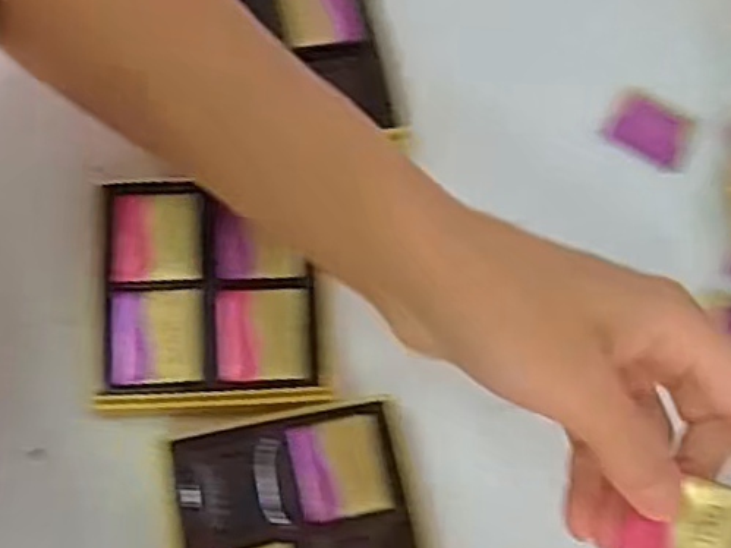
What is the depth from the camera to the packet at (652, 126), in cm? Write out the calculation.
Edge pixels: (613, 109), (687, 150)
Physical size across the line of sight: about 4.2 cm
Size in the image = sqrt((687 - 613)^2 + (150 - 109)^2) = 85 px
Focal length: about 950 px
Depth = focal length * physical size / size in the image = 950 * 4.2 / 85 = 46.9 cm
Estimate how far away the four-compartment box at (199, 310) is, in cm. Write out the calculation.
Edge pixels: (100, 306), (319, 306)
Physical size across the line of sight: about 9.1 cm
Size in the image = 319 - 100 = 219 px
Depth = focal length * physical size / size in the image = 950 * 9.1 / 219 = 39.5 cm
